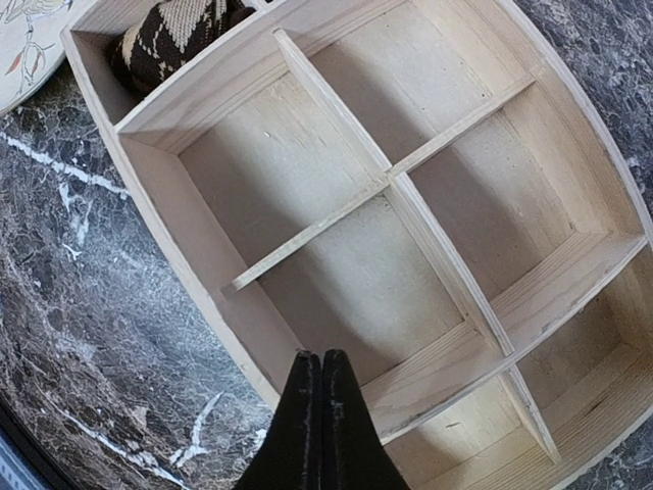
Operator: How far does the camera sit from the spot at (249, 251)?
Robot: The camera is 16.5 cm from the spot at (249, 251).
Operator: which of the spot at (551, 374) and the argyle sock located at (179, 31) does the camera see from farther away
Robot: My answer is the spot at (551, 374).
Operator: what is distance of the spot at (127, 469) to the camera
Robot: Looks like 18.4 cm.
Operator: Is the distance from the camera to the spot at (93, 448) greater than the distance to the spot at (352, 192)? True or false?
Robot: true
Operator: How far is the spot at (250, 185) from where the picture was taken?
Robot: It's about 16.4 cm away.
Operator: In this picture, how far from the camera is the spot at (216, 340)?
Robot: About 17.0 cm.
